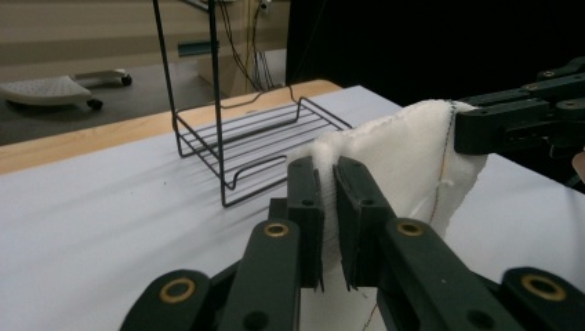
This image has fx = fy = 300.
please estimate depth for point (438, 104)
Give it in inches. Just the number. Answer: 5.9
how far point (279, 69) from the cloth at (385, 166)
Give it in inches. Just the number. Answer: 76.5
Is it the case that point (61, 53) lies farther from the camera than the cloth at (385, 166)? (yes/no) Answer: Yes.
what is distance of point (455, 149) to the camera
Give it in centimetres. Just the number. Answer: 15.8
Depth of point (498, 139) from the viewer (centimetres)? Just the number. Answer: 15.1
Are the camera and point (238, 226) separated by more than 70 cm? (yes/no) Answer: No.
